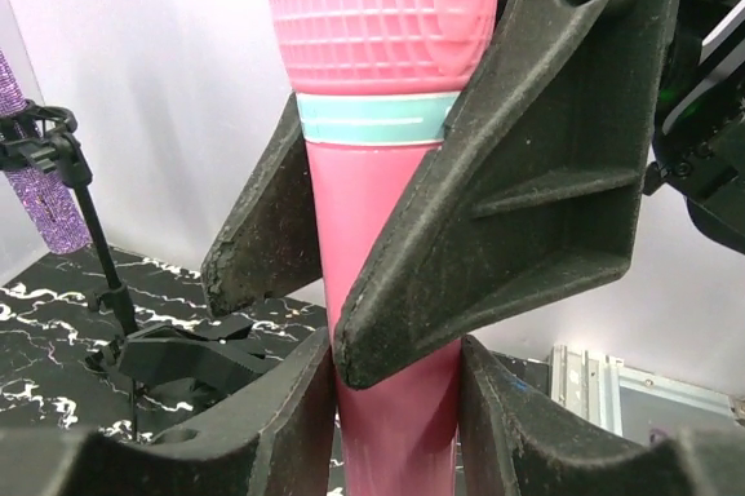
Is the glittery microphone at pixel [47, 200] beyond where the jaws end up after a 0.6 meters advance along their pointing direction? nope
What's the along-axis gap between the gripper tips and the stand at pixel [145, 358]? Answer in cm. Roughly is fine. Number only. 6
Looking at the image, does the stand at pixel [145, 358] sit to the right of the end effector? nope
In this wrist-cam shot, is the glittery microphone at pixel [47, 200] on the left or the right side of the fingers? left
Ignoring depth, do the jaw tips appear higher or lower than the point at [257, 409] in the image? higher
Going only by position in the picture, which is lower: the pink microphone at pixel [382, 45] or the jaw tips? the jaw tips
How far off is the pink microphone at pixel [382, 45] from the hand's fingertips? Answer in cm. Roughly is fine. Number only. 8
